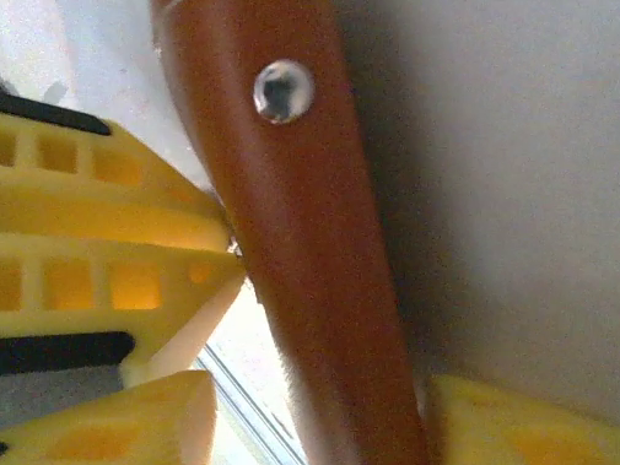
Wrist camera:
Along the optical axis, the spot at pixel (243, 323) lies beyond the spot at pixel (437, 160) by 10.9 centimetres.
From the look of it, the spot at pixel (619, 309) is 6.4 centimetres from the camera.
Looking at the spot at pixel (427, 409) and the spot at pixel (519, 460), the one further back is the spot at pixel (427, 409).
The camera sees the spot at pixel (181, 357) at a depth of 9.5 centimetres.
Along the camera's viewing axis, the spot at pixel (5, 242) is 8.1 centimetres out.
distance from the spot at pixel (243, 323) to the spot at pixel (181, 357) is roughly 9.1 centimetres
